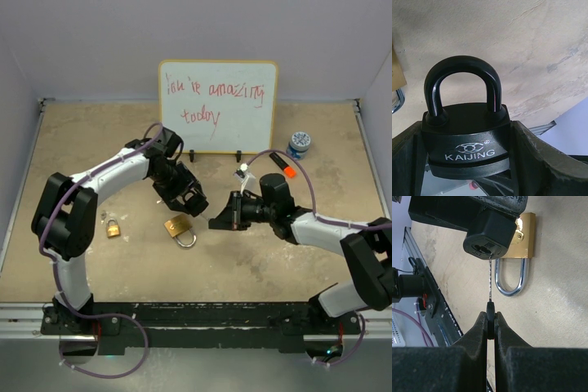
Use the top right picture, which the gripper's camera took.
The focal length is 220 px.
Can you tell whether the black KAIJING padlock at pixel (466, 138) is broader than 7.2 cm? (Y/N)
N
How far into the scene is the black KAIJING padlock at pixel (466, 138), counting from the camera? I need it in centimeters. Tell me briefly.
11.7 cm, roughly.
